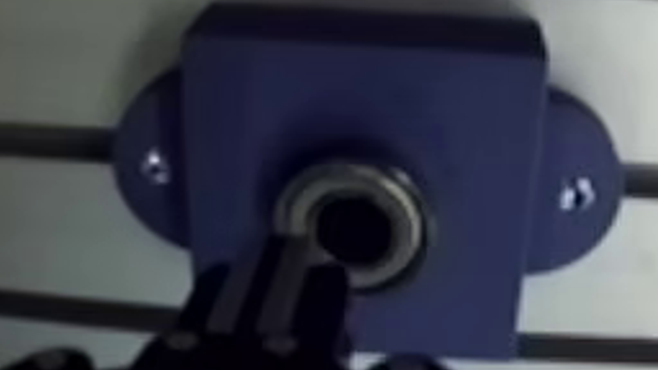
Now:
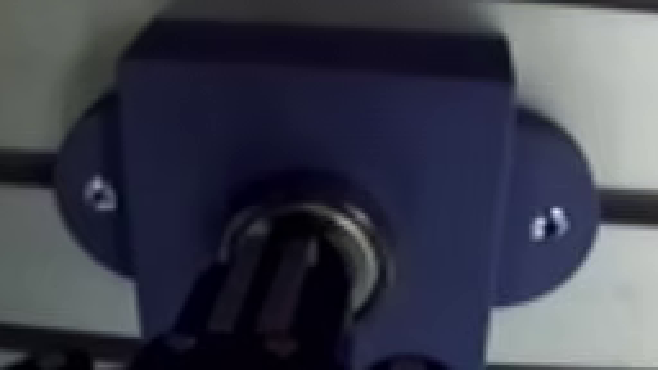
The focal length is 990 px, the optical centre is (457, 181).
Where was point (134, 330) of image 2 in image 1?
[182, 301]
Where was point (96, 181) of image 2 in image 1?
[153, 155]
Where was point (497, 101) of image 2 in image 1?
[530, 81]
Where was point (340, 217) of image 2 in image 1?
[387, 181]
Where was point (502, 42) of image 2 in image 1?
[534, 26]
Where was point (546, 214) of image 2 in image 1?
[574, 186]
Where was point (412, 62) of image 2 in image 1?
[454, 42]
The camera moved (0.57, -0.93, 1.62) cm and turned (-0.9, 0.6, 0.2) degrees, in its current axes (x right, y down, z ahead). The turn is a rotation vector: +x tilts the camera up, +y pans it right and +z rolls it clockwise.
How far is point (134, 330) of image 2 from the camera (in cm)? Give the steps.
In image 1: (182, 301)
Lens distortion: too large to triangulate
Depth by eye ~ 23.7 cm
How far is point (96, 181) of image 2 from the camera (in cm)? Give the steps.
In image 1: (153, 155)
Lens distortion: too large to triangulate
Depth by eye ~ 20.5 cm
